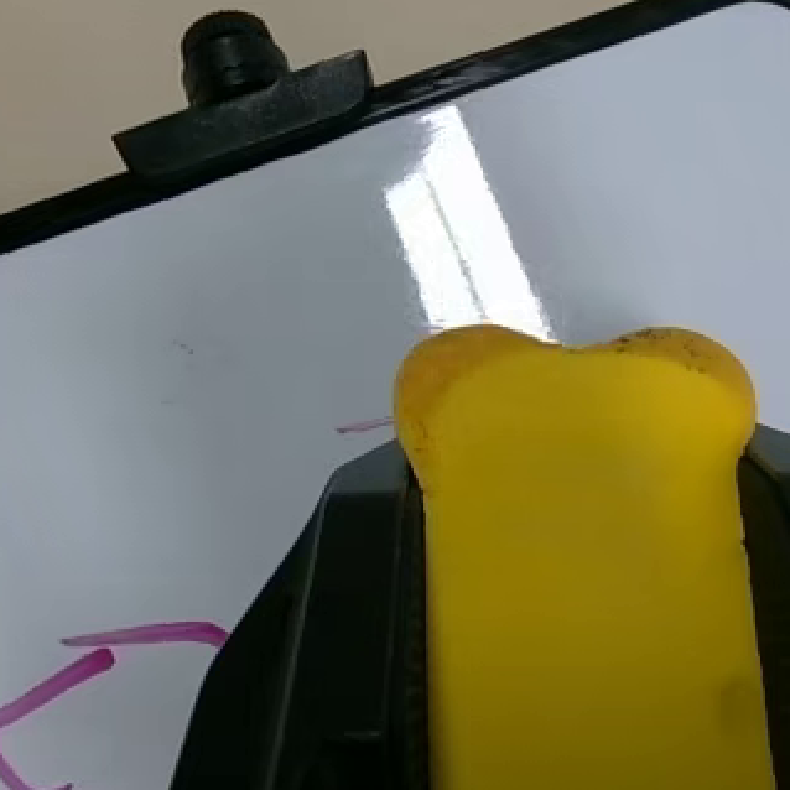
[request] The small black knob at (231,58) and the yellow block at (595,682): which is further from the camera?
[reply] My answer is the small black knob.
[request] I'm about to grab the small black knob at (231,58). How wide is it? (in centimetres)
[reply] 1.1 cm wide.
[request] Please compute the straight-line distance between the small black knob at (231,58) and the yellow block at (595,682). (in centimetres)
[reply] About 8.5 cm, straight-line.
